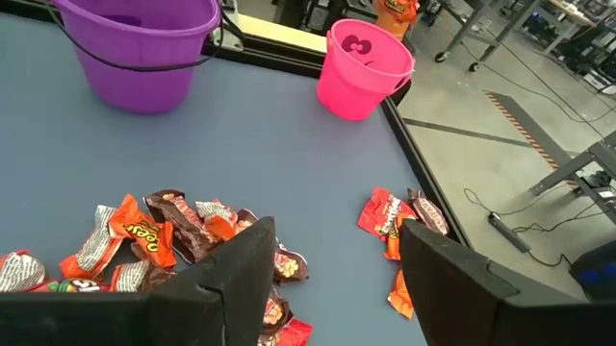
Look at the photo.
(1) If someone said the camera shows the orange wrapper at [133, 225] on the gripper's left, would you disagree or agree?
Solution: Agree.
(2) In which direction, right or left, would the orange wrapper travel across the frame if it were brought toward the middle?
Solution: Right.
